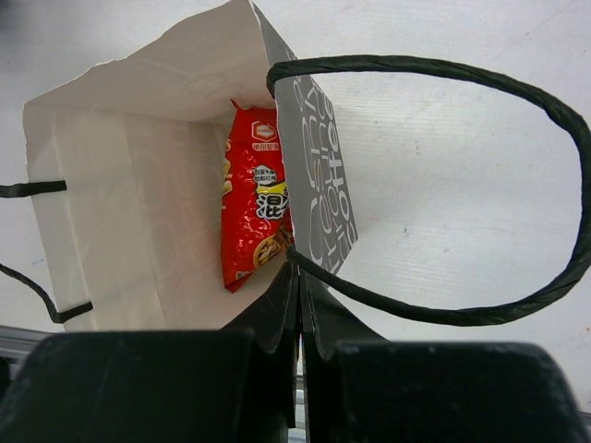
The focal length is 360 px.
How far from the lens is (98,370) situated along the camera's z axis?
32 mm

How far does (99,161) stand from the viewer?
17.7 centimetres

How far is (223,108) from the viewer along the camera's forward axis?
24.9 centimetres

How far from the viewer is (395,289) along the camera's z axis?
0.358m

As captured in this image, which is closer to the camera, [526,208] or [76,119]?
[76,119]

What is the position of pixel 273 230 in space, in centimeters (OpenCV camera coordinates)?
(-2.1, 0.2, 26.0)

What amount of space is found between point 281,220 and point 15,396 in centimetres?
23.1

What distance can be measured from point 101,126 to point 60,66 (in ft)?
0.830

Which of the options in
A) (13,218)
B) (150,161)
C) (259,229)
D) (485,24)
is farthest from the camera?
(13,218)

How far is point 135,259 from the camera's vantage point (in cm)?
19.4

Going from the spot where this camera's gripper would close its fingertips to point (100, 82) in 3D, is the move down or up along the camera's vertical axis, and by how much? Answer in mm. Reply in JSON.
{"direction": "up", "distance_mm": 80}

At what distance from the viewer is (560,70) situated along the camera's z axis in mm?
307

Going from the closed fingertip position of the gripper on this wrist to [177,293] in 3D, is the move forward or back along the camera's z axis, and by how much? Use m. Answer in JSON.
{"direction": "forward", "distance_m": 0.073}

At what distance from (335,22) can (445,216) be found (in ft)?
0.664

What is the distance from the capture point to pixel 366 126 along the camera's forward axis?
33.4 cm

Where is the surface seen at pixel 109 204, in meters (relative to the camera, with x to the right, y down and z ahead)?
(-0.097, -0.012, 0.182)

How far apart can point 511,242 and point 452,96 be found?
5.72 inches

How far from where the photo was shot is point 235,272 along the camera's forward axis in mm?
264

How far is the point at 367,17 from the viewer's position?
31.7 centimetres

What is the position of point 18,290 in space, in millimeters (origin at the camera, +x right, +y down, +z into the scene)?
(-322, 71, 406)

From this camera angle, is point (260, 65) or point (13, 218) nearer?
point (260, 65)

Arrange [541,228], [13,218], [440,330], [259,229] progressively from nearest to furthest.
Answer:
[259,229] → [541,228] → [440,330] → [13,218]

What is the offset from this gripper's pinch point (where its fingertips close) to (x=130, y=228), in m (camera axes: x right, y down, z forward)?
(-0.091, -0.017, 0.044)

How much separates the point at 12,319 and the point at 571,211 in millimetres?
598

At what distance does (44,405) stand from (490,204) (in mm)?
363

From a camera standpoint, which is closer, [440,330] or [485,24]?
[485,24]

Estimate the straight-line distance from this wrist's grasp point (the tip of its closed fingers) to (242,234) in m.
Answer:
0.118
